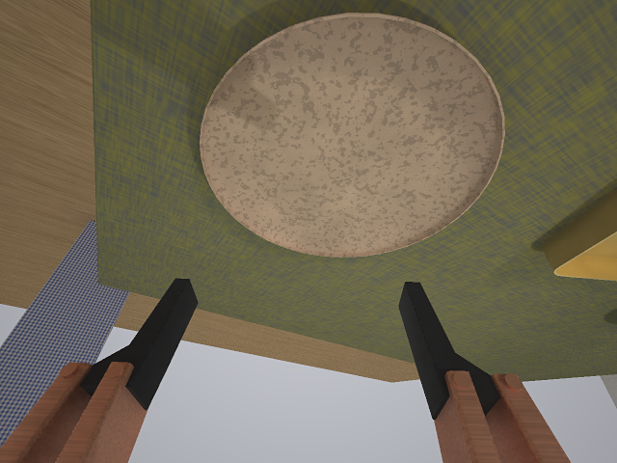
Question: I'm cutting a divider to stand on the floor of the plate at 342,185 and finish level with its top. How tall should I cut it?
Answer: ~0.5 in

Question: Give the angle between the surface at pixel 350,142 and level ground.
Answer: ~0 deg

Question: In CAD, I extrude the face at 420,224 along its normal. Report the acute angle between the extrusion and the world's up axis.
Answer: ~20 deg

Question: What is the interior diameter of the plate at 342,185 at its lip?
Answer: ~7.8 in

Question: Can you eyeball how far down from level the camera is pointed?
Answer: ~37 deg

